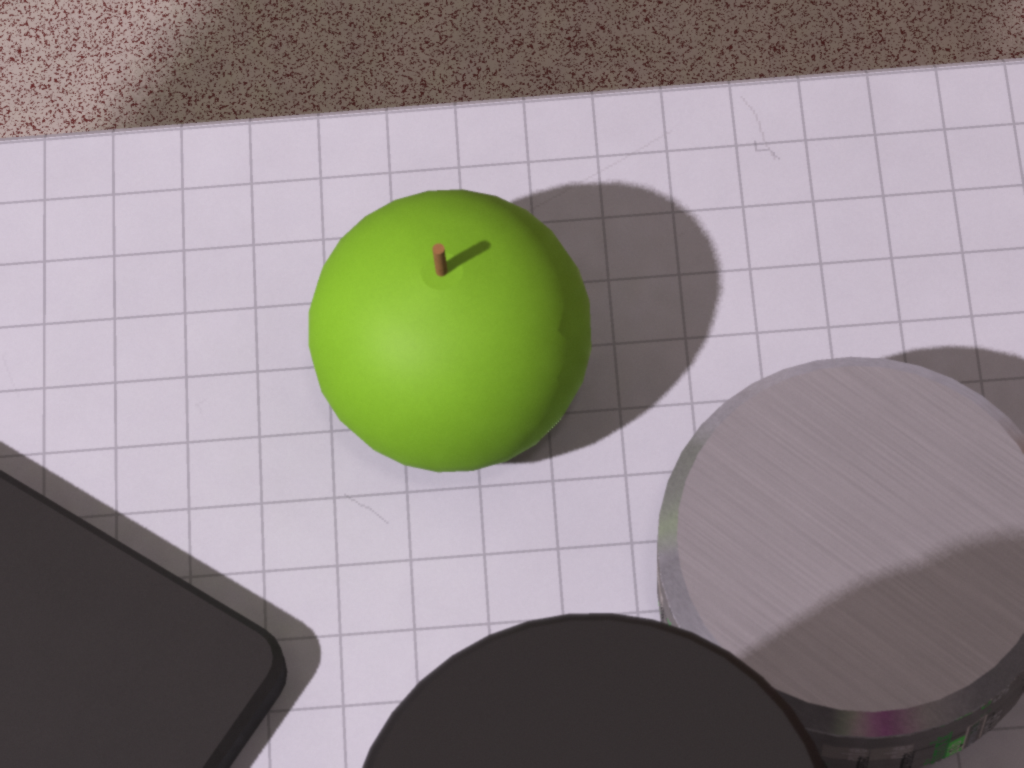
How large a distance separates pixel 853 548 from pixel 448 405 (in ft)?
0.292

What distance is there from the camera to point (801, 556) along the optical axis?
1.994 feet

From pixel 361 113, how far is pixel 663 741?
0.849ft

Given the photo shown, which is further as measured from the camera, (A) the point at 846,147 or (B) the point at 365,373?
(A) the point at 846,147

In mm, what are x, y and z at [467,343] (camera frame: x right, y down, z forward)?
(-9, -8, 611)

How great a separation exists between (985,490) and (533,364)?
9.8cm

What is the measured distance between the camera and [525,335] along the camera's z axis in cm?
61.5

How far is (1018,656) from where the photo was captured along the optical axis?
1.964 ft

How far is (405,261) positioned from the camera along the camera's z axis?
617 millimetres

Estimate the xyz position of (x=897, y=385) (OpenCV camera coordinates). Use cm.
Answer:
(8.1, 0.0, 62.3)

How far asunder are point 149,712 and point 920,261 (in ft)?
0.664

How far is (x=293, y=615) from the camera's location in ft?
2.115

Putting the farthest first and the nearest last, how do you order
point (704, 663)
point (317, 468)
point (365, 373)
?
1. point (317, 468)
2. point (365, 373)
3. point (704, 663)

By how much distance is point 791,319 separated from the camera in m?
0.669

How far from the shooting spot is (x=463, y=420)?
0.617 meters

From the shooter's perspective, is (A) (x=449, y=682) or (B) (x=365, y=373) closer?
(A) (x=449, y=682)

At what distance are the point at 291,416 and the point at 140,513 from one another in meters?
0.040

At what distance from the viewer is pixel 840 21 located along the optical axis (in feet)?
5.910

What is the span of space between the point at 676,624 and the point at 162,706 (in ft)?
0.363

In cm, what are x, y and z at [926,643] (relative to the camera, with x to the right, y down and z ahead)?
(8.4, 5.3, 59.9)

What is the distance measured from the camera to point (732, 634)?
0.601 meters

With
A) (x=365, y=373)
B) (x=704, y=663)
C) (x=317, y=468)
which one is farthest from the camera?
(x=317, y=468)

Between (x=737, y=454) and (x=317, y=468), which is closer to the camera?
(x=737, y=454)
